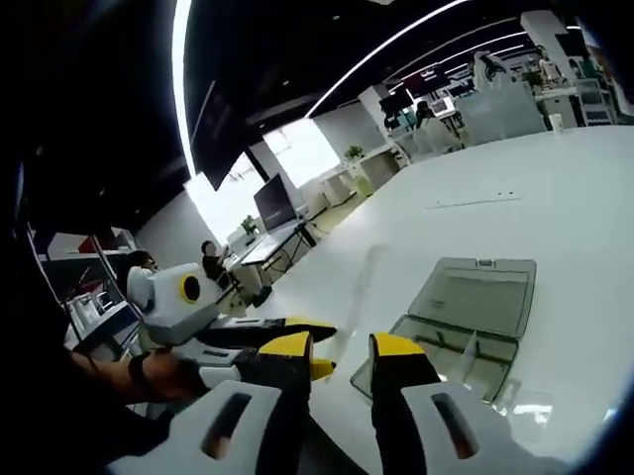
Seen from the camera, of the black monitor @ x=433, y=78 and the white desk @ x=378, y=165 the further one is the white desk.
